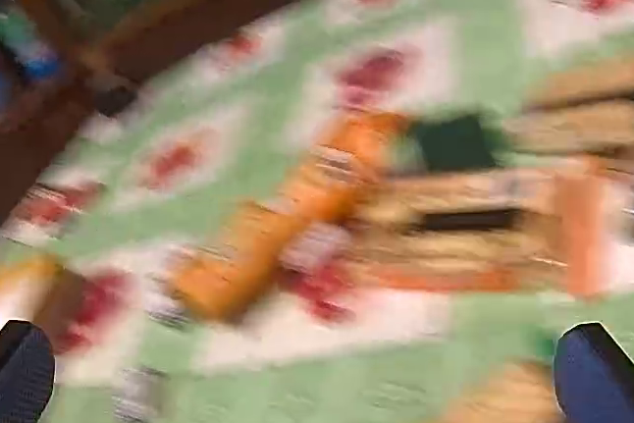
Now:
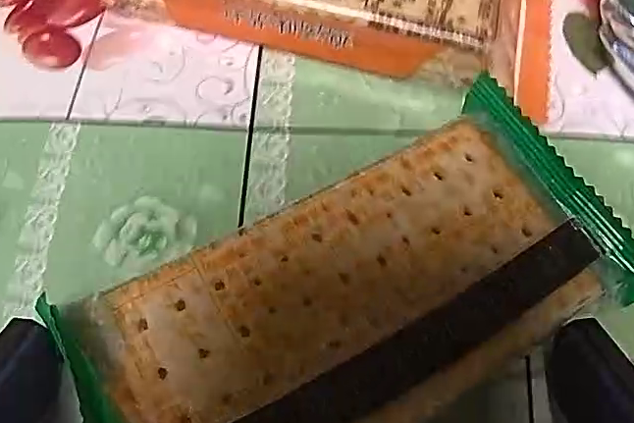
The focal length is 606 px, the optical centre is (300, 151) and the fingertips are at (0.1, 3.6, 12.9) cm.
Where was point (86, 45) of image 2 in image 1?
[345, 309]
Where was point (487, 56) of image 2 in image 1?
[558, 266]
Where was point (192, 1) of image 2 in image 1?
[397, 276]
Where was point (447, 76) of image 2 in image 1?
[537, 284]
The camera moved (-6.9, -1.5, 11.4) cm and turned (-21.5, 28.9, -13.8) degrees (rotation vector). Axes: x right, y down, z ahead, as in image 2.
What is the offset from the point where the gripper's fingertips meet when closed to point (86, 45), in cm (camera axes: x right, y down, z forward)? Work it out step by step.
Same point in image 1: (345, 309)
Lens distortion: too large to triangulate
Depth ≈ 15.7 cm
Right of the camera ≈ -5.9 cm
Down from the camera ≈ -2.9 cm
From the fingertips = (right, down, depth) − fingertips = (-5.9, -2.9, 15.7) − (0.1, 3.6, 12.9) = (-6.0, -6.5, 2.8) cm
Between the fingers? no
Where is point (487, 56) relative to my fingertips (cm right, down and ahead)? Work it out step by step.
Same point in image 1: (558, 266)
Lens distortion: large, but it has little effect on this depth
Corrected for the turn = (558, 266) rotated by (21.5, -28.9, 13.8) degrees = (232, 51)
Shift in x = 232 − 487 = -255 px
Pixels from centre = 232 − 300 = -68 px
Depth = (focal length × move right − pixels from centre × move ahead) ÷ shift = (606 × (-6.9) − (-68) × 11.4) ÷ (-255) = (-4181.4 − (-775.2)) ÷ (-255) = -3406.2 ÷ (-255) = 13.4 cm
Right of the camera ≈ 4.3 cm
Down from the camera ≈ -2.2 cm
From the fingertips = (right, down, depth) − fingertips = (4.3, -2.2, 13.4) − (0.1, 3.6, 12.9) = (4.2, -5.8, 0.5) cm
Between the fingers? no
